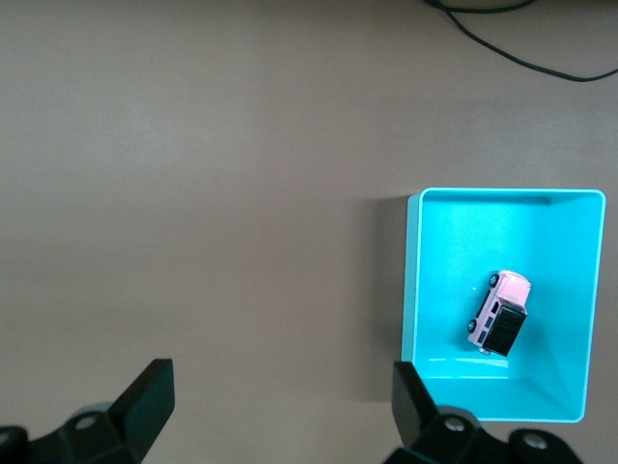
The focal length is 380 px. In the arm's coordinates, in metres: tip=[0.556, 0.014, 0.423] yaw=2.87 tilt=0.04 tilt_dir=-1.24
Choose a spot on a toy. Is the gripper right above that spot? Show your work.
Toy: at (499, 315)
Spot straight below the gripper: (307, 252)
Gap right in the picture ≈ 0.266 m
Gap up in the picture ≈ -0.088 m
Picture right, in the arm's axes = (cos(yaw), sin(yaw)) = (cos(2.87), sin(2.87)) = (-0.963, 0.268)
Picture up, in the arm's axes = (-sin(yaw), cos(yaw)) = (-0.268, -0.963)
Move = gap right × picture right + gap up × picture up = 0.266 × (-0.963, 0.268) + (-0.088) × (-0.268, -0.963) = (-0.233, 0.156) m
New position = tip + move = (0.556, 0.014) + (-0.233, 0.156) = (0.323, 0.170) m
Length of the move = √((-0.233)² + 0.156²) = 0.280 m
Lined up (within 0.02 m)? 0.280 ≥ 0.02, so no
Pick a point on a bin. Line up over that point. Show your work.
Bin: at (412, 290)
Spot straight below the gripper: (307, 252)
Gap right in the picture ≈ 0.134 m
Gap up in the picture ≈ -0.041 m
Picture right, in the arm's axes = (cos(yaw), sin(yaw)) = (cos(2.87), sin(2.87)) = (-0.963, 0.268)
Picture up, in the arm's axes = (-sin(yaw), cos(yaw)) = (-0.268, -0.963)
Move = gap right × picture right + gap up × picture up = 0.134 × (-0.963, 0.268) + (-0.041) × (-0.268, -0.963) = (-0.118, 0.075) m
New position = tip + move = (0.556, 0.014) + (-0.118, 0.075) = (0.438, 0.089) m
Length of the move = √((-0.118)² + 0.075²) = 0.140 m
Lined up before the move (within 0.02 m)? 0.140 ≥ 0.02, so no
